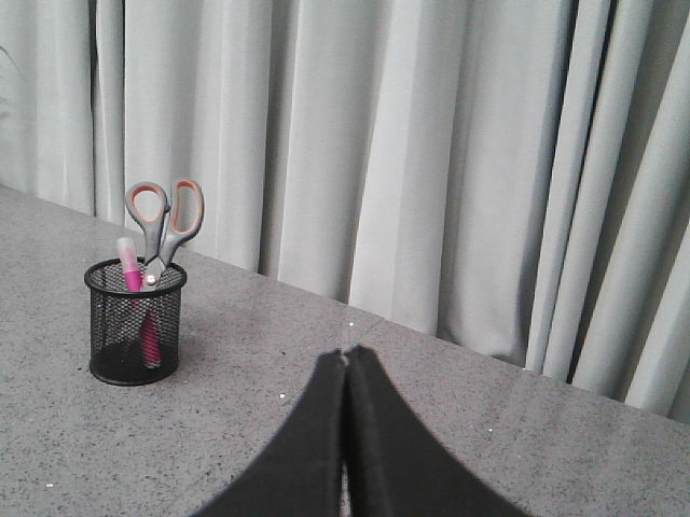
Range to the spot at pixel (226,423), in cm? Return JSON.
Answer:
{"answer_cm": 46.2}
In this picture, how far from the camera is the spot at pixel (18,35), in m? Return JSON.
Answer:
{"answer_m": 0.904}
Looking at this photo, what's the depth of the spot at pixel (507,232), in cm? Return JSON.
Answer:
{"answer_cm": 65.1}
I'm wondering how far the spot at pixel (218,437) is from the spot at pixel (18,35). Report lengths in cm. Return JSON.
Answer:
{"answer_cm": 82.9}
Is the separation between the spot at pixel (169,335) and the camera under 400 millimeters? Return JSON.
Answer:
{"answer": false}
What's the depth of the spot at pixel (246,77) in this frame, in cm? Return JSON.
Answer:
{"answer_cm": 71.3}
